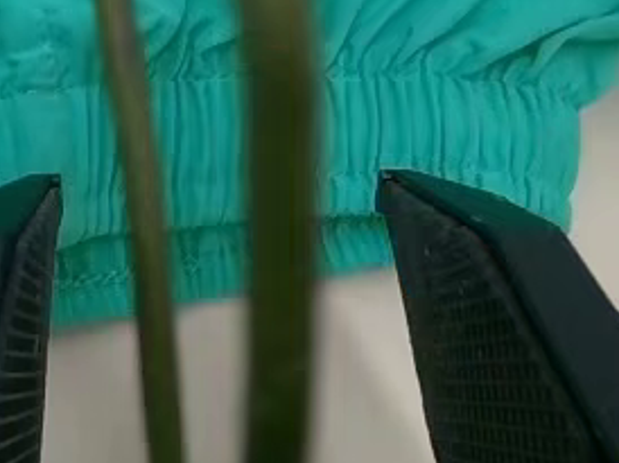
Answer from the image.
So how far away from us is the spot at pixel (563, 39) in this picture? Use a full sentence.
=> The estimated depth of the spot at pixel (563, 39) from the camera is 14.6 centimeters.
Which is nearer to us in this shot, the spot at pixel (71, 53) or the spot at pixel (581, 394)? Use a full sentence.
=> Of the spot at pixel (71, 53) and the spot at pixel (581, 394), the one in front from the camera's view is the spot at pixel (581, 394).
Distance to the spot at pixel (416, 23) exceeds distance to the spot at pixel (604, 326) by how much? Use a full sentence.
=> The spot at pixel (416, 23) is farther from the camera than the spot at pixel (604, 326) by 6.5 centimeters.
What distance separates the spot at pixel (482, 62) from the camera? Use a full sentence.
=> The spot at pixel (482, 62) has a depth from the camera of 14.2 centimeters.
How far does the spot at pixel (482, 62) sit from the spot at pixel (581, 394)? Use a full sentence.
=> Measured point to point, the spot at pixel (581, 394) and the spot at pixel (482, 62) are 8.3 centimeters apart.
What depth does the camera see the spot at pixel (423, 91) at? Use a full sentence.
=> The spot at pixel (423, 91) has a depth from the camera of 14.0 centimeters.
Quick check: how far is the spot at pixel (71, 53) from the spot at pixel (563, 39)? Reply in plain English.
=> Straight-line distance, the spot at pixel (71, 53) to the spot at pixel (563, 39): 7.8 centimeters.
